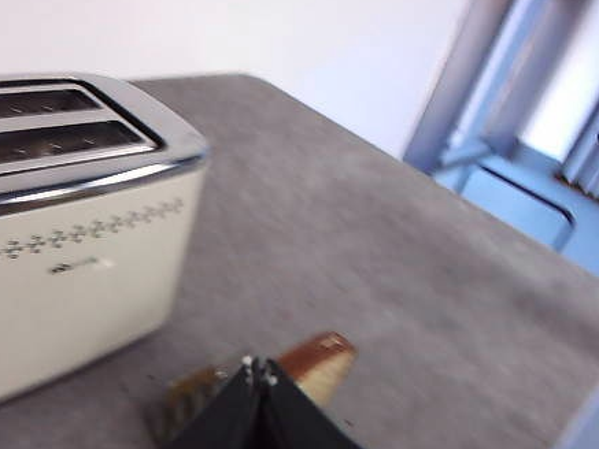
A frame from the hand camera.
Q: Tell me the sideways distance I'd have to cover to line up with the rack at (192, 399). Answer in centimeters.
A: Left 4.9 centimeters.
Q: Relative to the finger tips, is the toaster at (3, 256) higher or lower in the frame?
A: Higher.
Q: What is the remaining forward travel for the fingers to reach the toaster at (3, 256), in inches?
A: Around 8.1 inches.
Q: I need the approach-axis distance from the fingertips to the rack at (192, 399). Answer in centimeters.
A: Around 27.0 centimeters.
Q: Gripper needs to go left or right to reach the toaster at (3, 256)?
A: Left.
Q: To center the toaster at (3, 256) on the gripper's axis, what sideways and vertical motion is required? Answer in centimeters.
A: Left 14.1 centimeters, down 4.9 centimeters.
